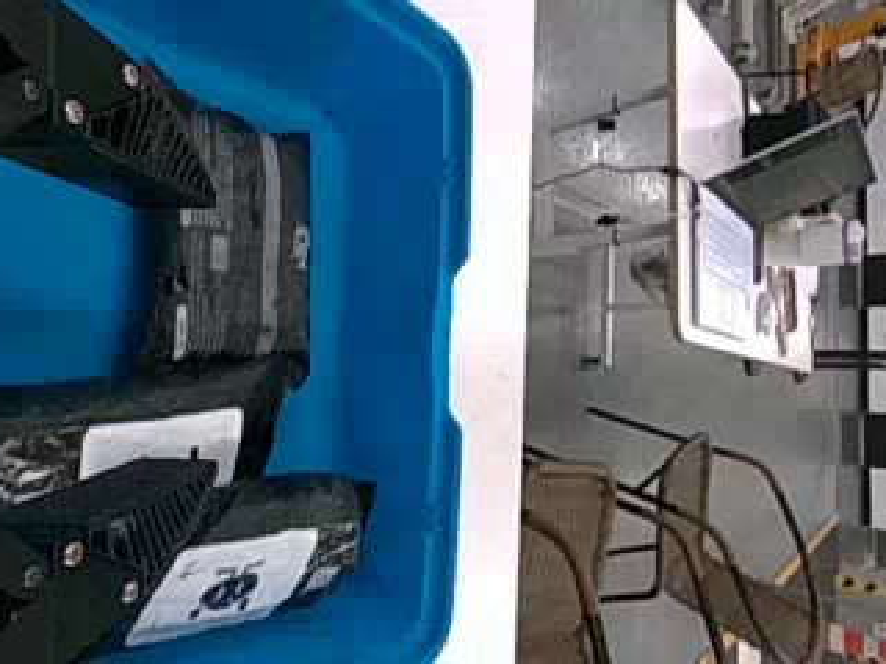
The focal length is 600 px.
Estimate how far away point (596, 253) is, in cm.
230.8
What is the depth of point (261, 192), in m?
0.270
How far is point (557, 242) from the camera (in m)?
1.237
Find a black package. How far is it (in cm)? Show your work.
Position in the image: (236, 258)
Endpoints: (227, 356), (240, 119)
Span in the image = √((240 - 227)² + (356 - 119)²) = 237 px
Actual span ≈ 10.6 cm
Depth = focal length × actual span / span in the image = 600 × 10.6 / 237 = 26.8 cm
